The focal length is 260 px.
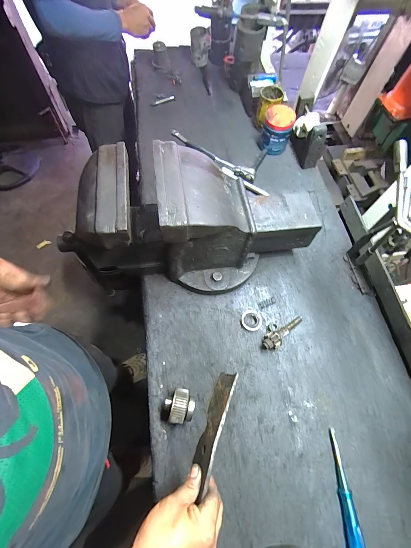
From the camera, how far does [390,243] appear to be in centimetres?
48.8

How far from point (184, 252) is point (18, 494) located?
1.318 feet

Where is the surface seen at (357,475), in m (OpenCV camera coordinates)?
(0.295, 0.391, 0.511)

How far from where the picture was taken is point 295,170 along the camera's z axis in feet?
2.816

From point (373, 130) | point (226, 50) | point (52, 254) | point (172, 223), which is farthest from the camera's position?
point (373, 130)

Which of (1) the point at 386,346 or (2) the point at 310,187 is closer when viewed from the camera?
(1) the point at 386,346

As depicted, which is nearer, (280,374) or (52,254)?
(280,374)

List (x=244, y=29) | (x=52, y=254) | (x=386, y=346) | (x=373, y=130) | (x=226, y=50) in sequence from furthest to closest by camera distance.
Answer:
(x=373, y=130) → (x=52, y=254) → (x=226, y=50) → (x=244, y=29) → (x=386, y=346)

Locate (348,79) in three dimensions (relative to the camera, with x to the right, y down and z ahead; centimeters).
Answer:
(105.5, -143.7, 194.0)

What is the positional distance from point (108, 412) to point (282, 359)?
15.48 inches

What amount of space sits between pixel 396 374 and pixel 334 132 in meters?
1.209

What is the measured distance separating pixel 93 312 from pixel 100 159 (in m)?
1.171

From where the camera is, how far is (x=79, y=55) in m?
0.854

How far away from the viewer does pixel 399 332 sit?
24.79 inches

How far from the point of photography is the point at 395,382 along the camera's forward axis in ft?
1.942

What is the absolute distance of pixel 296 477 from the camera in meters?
0.506

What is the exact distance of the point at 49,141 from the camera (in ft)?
6.443

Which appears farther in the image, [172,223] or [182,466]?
[182,466]

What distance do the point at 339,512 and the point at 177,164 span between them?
71.8cm

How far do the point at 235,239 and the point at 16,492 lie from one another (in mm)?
466

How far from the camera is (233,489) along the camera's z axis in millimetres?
497

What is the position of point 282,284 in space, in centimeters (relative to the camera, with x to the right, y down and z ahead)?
(20.0, 2.7, 68.4)

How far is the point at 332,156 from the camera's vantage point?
3.688ft
